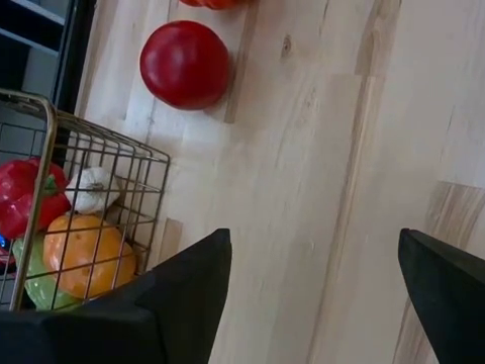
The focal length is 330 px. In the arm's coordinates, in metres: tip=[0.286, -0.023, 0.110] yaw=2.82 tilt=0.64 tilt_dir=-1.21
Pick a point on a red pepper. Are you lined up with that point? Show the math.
Red pepper: at (16, 197)
Going straight down, the gripper lands at: (380, 235)
Offset right in the picture ≈ -0.310 m
Offset up in the picture ≈ 0.034 m
Picture right, in the arm's axes = (cos(yaw), sin(yaw)) = (cos(2.82), sin(2.82)) = (-0.949, 0.316)
Picture up, in the arm's axes = (-sin(yaw), cos(yaw)) = (-0.316, -0.949)
Move = offset right × picture right + offset up × picture up = -0.310 × (-0.949, 0.316) + 0.034 × (-0.316, -0.949) = (0.283, -0.130) m
Target = tip + move = (0.286, -0.023) + (0.283, -0.130) = (0.569, -0.153) m
Length of the move = √(0.283² + (-0.130)²) = 0.311 m
Lined up (within 0.02 m)? 0.311 ≥ 0.02, so no
